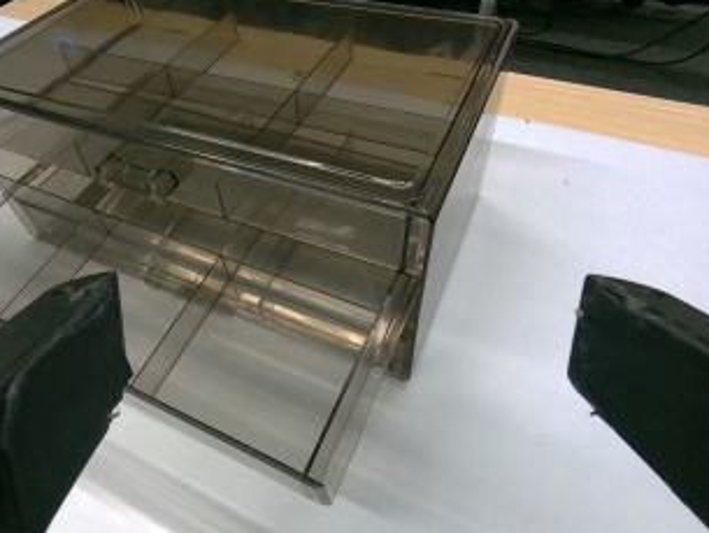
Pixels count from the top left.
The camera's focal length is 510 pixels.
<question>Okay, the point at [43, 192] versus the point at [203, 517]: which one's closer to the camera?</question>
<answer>the point at [203, 517]</answer>
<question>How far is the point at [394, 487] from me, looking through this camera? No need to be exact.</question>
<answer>200 millimeters</answer>
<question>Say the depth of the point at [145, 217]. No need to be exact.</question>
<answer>217 millimeters</answer>
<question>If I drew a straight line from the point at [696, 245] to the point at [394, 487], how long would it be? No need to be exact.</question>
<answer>203 millimeters</answer>
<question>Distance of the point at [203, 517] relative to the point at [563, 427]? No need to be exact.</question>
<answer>149 millimeters</answer>
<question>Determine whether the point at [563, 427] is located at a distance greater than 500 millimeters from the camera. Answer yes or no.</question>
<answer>no</answer>
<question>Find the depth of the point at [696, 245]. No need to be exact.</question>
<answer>279 millimeters</answer>
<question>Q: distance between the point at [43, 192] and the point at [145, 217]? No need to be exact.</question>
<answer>69 millimeters</answer>
